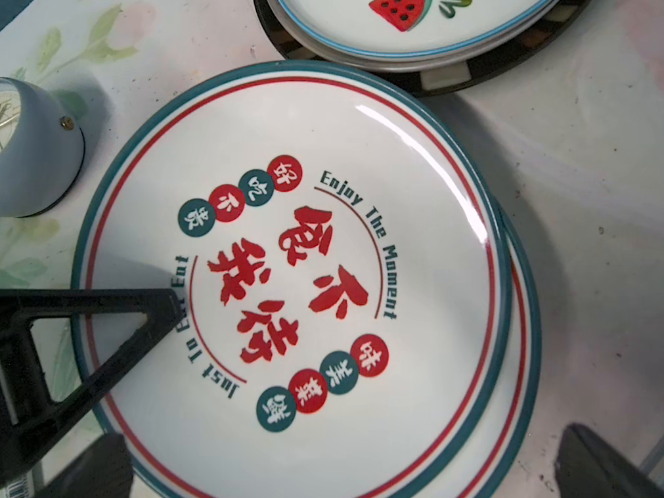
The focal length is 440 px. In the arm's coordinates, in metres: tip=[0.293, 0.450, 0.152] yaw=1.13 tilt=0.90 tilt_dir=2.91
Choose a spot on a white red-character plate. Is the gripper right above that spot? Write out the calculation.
White red-character plate: at (293, 198)
Where the gripper would land: (397, 426)
Gap right in the image ≈ -0.046 m
Gap up in the image ≈ 0.099 m
Image right, in the arm's axes = (cos(yaw), sin(yaw)) = (cos(1.13), sin(1.13)) = (0.427, 0.904)
Image up, in the arm's axes = (-sin(yaw), cos(yaw)) = (-0.904, 0.427)
Move = gap right · image right + gap up · image up = -0.046 · (0.427, 0.904) + 0.099 · (-0.904, 0.427) = (-0.109, 0.001) m
Target = tip + move = (0.293, 0.450) + (-0.109, 0.001) = (0.184, 0.451) m
Length of the move = √((-0.109)² + 0.001²) = 0.109 m
Lined up (within 0.02 m)? 0.109 ≥ 0.02, so no
